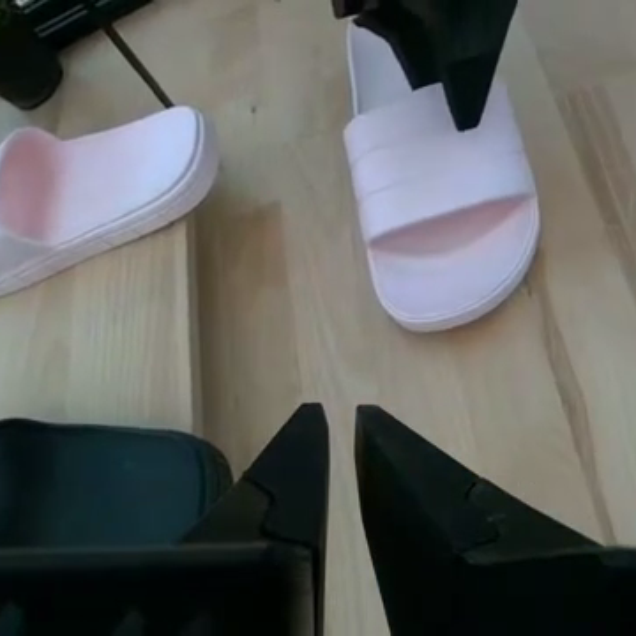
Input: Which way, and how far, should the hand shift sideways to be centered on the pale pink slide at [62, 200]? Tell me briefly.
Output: For the pale pink slide at [62, 200]: 17.2 cm left.
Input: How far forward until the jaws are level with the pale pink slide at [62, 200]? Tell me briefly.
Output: About 32.0 cm along the axis.
